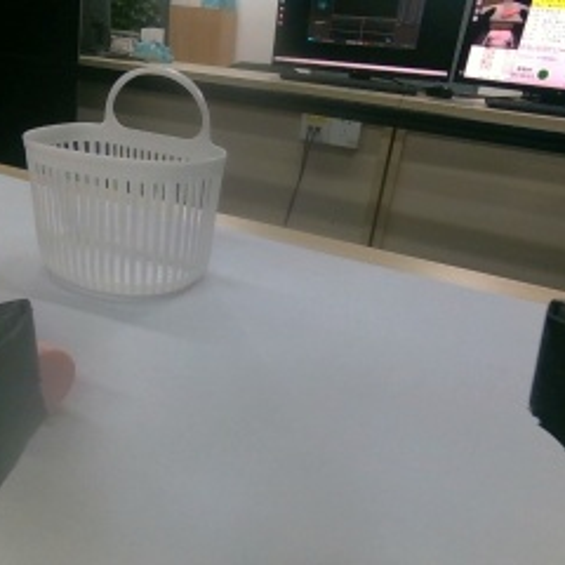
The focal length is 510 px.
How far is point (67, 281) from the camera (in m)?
0.36
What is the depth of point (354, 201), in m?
1.53
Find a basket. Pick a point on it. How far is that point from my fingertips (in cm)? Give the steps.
Where the fingertips would meet: at (279, 311), depth ≈ 11.2 cm
Basket: at (128, 182), depth ≈ 30.4 cm
Ahead = object depth - fingertip depth = 30.4 - 11.2 = 19.2 cm
Right of the fingertips ≈ -7.5 cm
Down from the fingertips ≈ -6.5 cm
Straight-line distance = sqrt(ahead^2 + right^2 + down^2) = sqrt(19.2^2 + (-7.5)^2 + (-6.5)^2) = 21.6 cm
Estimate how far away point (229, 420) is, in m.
0.24
